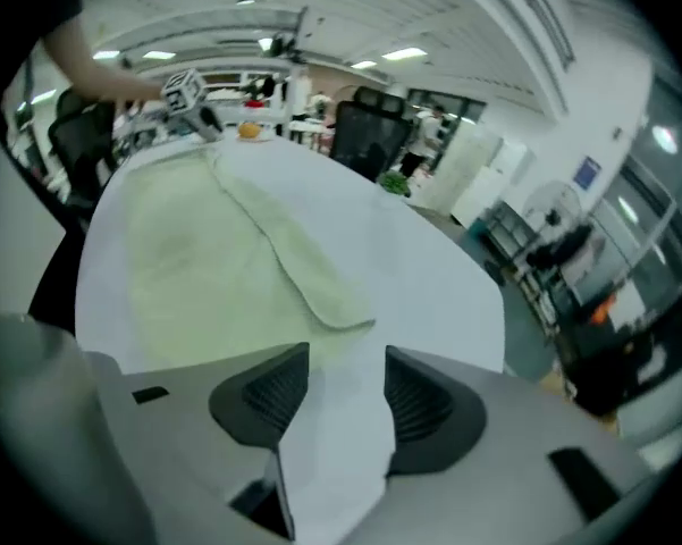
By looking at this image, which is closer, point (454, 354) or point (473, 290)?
point (454, 354)

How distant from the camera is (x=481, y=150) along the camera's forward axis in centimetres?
188.7

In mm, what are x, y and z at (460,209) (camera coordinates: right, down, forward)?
(2012, -1051, 2426)

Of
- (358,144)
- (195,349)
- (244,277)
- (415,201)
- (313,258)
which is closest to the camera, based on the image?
(195,349)

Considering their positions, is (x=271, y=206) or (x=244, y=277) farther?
(x=271, y=206)

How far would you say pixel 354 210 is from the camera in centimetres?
34.5

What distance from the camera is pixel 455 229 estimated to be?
2.275 metres

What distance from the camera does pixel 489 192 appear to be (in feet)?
6.270

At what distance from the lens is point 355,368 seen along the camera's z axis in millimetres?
163

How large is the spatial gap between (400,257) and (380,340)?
0.156m

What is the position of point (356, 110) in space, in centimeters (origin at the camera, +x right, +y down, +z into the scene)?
(9.8, -105.0, 85.0)

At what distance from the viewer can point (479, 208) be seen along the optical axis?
209.3 centimetres

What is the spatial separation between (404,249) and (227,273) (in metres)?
0.286

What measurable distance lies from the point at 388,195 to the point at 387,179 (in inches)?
1.38

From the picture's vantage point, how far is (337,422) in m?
0.128

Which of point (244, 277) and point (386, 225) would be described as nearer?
point (244, 277)

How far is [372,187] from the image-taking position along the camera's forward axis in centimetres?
44.8

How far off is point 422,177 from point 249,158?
4.014 metres

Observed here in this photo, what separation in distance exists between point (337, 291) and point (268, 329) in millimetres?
93

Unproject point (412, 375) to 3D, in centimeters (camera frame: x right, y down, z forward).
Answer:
(3.3, 4.8, 7.0)

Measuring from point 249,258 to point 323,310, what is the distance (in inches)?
4.69

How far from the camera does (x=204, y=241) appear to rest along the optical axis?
0.205 metres

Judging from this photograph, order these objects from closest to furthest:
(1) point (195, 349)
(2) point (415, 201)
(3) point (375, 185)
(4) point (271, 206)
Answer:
(1) point (195, 349) → (4) point (271, 206) → (3) point (375, 185) → (2) point (415, 201)
